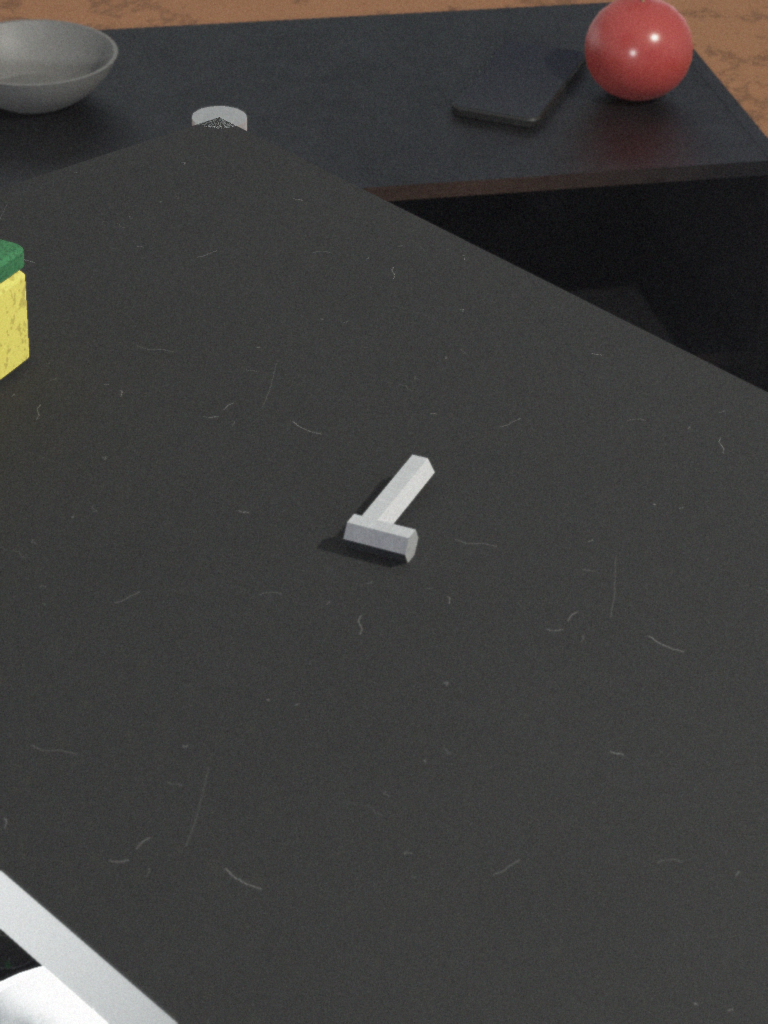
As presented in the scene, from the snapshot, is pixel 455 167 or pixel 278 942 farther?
pixel 455 167

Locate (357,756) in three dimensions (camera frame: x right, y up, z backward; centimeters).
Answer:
(-0.5, -4.8, -49.9)

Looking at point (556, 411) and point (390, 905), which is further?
point (556, 411)

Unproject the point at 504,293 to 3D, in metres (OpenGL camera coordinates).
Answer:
(0.032, 0.058, -0.667)

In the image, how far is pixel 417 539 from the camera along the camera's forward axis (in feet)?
1.837

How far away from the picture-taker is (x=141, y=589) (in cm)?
54.6

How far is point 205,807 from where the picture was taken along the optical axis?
0.484 m

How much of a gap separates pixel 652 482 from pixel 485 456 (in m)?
0.040

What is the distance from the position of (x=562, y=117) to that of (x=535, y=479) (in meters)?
1.346

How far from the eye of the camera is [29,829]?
477 millimetres

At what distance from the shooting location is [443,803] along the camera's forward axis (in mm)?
488

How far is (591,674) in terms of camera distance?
52.5 centimetres

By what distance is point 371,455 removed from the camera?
1.954ft

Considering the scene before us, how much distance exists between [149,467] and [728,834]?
0.576 feet

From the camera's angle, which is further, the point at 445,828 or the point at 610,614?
the point at 610,614

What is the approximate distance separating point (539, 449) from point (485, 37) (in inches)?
58.10

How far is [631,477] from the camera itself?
59.1cm

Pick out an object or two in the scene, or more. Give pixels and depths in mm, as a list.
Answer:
- hex key (386,511): 564 mm
